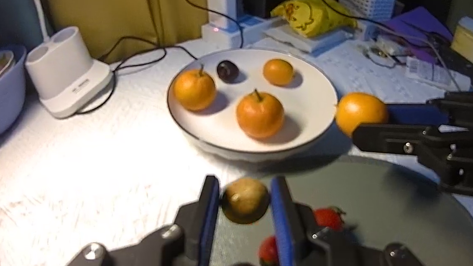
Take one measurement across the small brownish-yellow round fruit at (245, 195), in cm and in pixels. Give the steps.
Physical size: about 2.3 cm
Edges: (245, 177), (245, 224)
Size in pixels = 224 - 177 = 47 px
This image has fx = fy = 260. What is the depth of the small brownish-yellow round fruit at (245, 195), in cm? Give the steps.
Depth = focal length * physical size / size in pixels = 260 * 2.3 / 47 = 12.7 cm
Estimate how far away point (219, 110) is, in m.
0.272
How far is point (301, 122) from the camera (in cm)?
25.9
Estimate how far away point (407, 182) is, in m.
0.202
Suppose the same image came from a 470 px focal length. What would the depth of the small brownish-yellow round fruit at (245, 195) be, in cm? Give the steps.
Depth = focal length * physical size / size in pixels = 470 * 2.3 / 47 = 23.0 cm
